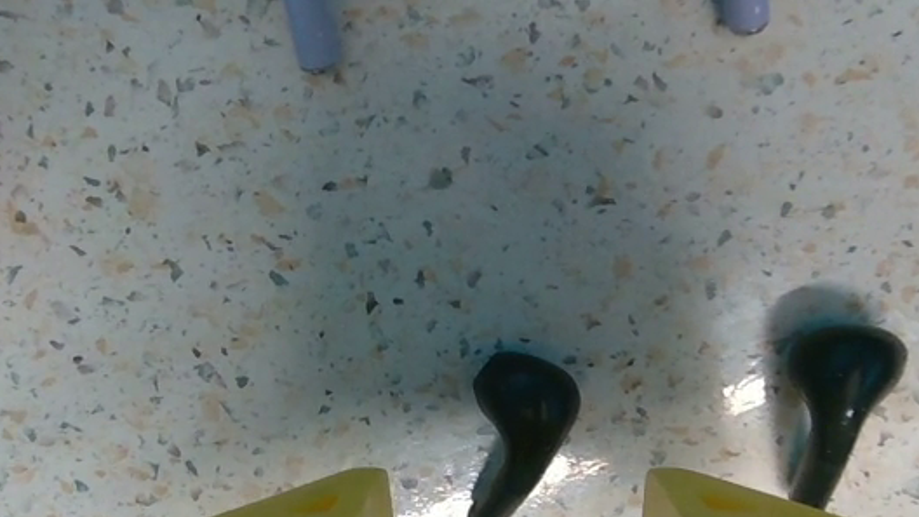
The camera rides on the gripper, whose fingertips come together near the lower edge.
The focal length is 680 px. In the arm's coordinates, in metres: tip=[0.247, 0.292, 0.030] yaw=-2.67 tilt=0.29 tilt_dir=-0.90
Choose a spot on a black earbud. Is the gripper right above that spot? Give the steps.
Black earbud: pixel (529, 399)
Spot straight below the gripper: (520, 471)
Error right in the picture ~ 0.001 m
Error up in the picture ~ 0.012 m
Picture right, in the arm's axes = (cos(yaw), sin(yaw)) = (cos(-2.67), sin(-2.67)) = (-0.891, -0.454)
Picture up, in the arm's axes = (-sin(yaw), cos(yaw)) = (0.454, -0.891)
Move = error right * picture right + error up * picture up = 0.001 * (-0.891, -0.454) + 0.012 * (0.454, -0.891) = (0.005, -0.011) m
Goal = tip + move = (0.247, 0.292) + (0.005, -0.011) = (0.252, 0.281) m
Length of the move = sqrt(0.005**2 + (-0.011)**2) = 0.012 m
Lined up (within 0.02 m)? 0.012 < 0.02, so yes
